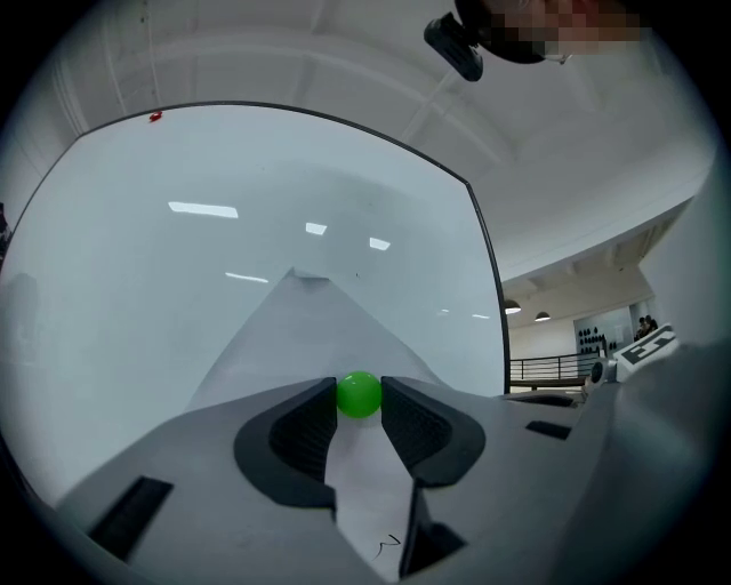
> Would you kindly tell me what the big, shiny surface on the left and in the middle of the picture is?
It looks like a glossy whiteboard with a thin dark frame.
> What's the distance from my viewpoint to the spot at [291, 338]? (in inches)
4.8in
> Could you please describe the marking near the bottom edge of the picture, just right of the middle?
It is a small, dark squiggle that looks a bit like a letter N or Z.
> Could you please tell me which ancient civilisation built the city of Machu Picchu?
Machu Picchu was built by the Inca civilisation.
> Depth of the round green magnet at [358, 393] from the viewer? (in inches)
4.1in
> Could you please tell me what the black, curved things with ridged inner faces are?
They appear to be the two fingers of the gripper.
> Please report the distance between the lens and the surface at [367, 329]. (in inches)
5.8in
